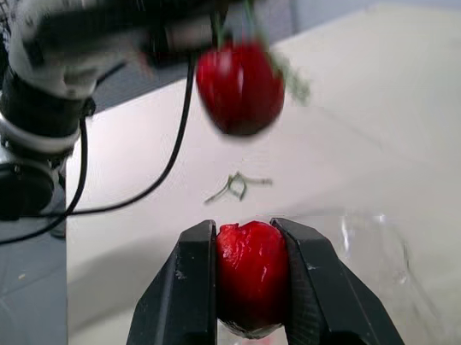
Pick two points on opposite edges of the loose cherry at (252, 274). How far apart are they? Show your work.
Physical size: about 2.8 cm
Edges: (252, 221), (252, 338)
Size in the image = 338 - 221 = 117 px
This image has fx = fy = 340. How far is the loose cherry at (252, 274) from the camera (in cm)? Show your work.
Depth = focal length * physical size / size in the image = 340 * 2.8 / 117 = 8.1 cm
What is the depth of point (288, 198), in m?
0.36
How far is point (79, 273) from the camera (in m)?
0.35
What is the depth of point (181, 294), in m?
0.06
